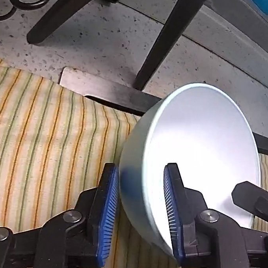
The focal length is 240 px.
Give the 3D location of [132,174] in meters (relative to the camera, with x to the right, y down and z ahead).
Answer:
(-0.001, 0.019, 0.111)

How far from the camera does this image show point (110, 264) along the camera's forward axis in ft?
0.49

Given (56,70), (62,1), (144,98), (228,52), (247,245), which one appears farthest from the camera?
(228,52)

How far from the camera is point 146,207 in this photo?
4.06 inches

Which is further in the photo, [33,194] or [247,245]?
[33,194]

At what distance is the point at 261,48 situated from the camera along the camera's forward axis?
29.0 cm

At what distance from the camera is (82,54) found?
20.3cm

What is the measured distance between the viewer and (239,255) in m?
0.06

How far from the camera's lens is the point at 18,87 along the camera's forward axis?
0.491 feet

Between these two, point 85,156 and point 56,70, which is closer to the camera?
point 85,156

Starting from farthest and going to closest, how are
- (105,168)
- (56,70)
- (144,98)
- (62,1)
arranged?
(144,98) → (56,70) → (62,1) → (105,168)

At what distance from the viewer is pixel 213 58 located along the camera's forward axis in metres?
0.30

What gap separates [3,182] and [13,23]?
132mm

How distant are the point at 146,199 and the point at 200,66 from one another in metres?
0.23

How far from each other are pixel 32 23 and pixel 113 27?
83mm

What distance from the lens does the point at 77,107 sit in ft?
0.55

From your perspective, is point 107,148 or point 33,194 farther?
point 107,148

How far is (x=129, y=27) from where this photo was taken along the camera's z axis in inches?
9.30

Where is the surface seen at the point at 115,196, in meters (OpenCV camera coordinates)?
(-0.009, 0.029, 0.108)

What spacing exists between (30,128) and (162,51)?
108 millimetres

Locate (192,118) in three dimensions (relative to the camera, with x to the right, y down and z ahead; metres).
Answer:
(0.041, -0.011, 0.168)

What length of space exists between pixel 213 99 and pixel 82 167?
3.85 inches

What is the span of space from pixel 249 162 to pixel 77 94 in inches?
5.56
